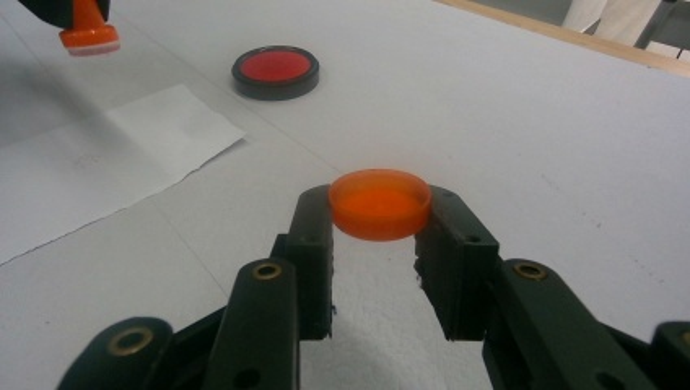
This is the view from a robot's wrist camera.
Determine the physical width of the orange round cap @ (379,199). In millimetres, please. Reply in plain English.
It measures about 26 mm.

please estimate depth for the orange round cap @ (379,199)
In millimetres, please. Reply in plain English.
Its depth is about 100 mm.

